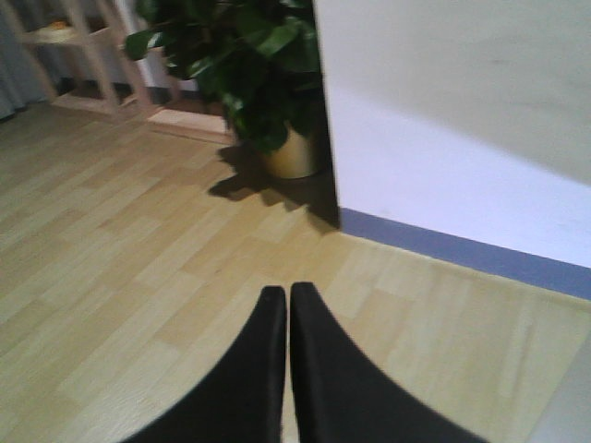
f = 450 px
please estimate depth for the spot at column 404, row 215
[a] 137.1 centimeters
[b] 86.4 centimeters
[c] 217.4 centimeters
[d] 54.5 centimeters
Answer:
[a] 137.1 centimeters
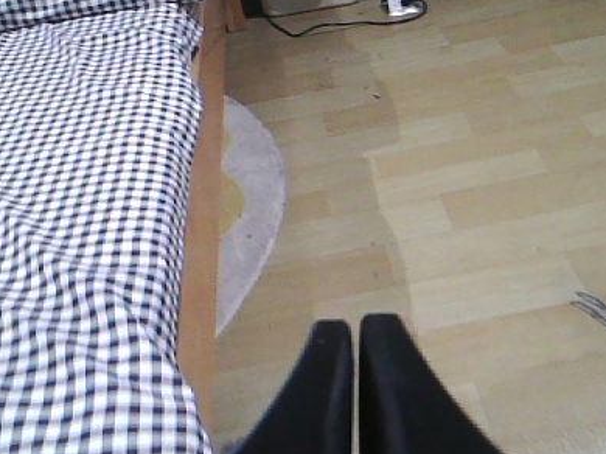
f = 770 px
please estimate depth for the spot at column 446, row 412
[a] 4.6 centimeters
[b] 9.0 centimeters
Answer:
[b] 9.0 centimeters
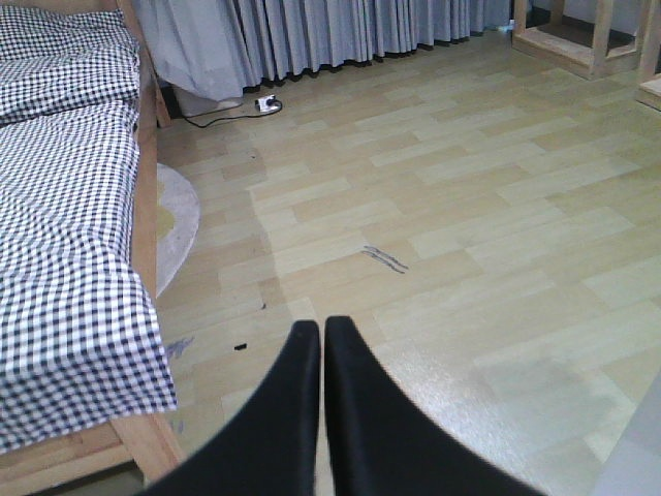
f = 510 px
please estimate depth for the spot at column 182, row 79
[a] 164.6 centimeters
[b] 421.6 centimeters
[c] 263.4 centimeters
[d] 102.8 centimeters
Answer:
[c] 263.4 centimeters
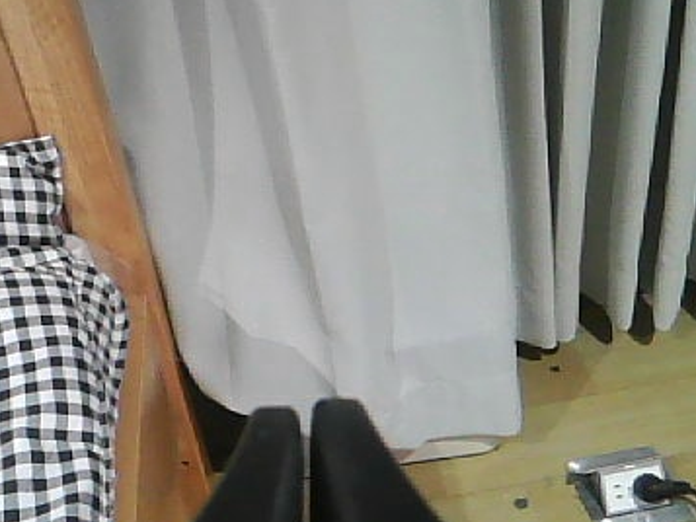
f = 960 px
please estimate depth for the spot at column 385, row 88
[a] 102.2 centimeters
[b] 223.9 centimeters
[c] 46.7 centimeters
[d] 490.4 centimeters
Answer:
[a] 102.2 centimeters
